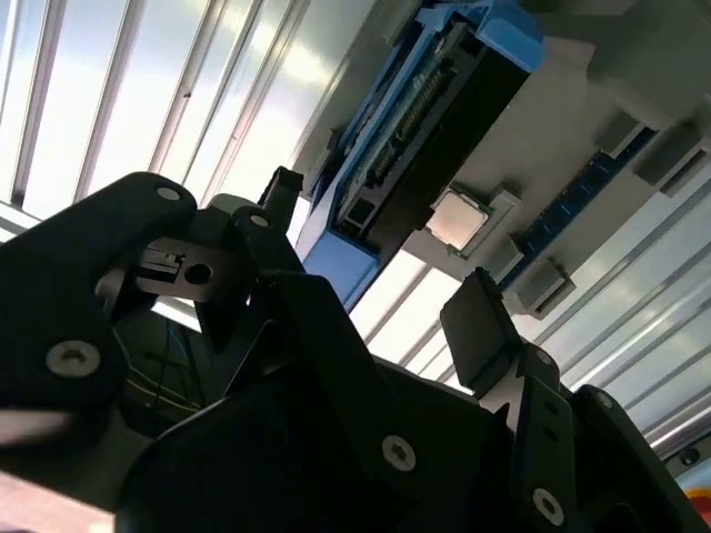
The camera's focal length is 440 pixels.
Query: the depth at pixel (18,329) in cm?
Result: 6 cm
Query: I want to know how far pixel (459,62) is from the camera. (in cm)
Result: 11 cm
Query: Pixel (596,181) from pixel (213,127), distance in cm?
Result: 24 cm
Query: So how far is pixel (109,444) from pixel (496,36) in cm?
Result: 11 cm
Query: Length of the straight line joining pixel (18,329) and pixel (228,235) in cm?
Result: 5 cm
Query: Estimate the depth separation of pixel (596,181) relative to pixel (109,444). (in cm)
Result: 20 cm
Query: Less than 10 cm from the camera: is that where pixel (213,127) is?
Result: Nope
